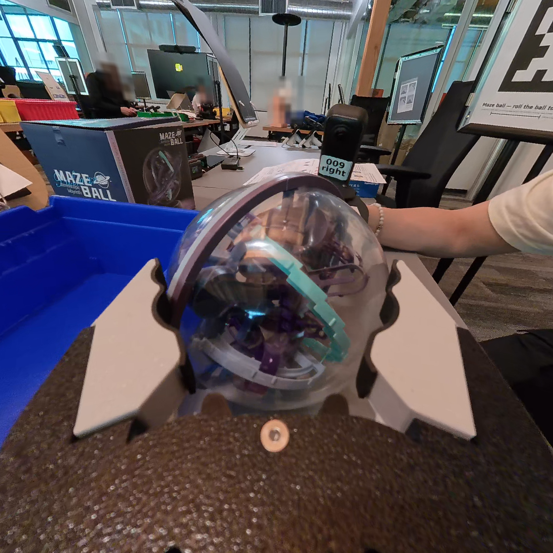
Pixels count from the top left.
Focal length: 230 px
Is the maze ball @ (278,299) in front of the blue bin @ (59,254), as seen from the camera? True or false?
true

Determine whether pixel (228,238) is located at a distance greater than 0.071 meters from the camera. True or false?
true

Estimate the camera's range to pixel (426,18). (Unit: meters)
4.741

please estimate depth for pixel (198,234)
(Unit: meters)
0.118

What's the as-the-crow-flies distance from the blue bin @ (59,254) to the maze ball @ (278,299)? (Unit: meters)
0.312

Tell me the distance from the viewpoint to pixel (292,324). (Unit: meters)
0.120

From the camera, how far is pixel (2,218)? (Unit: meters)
0.229

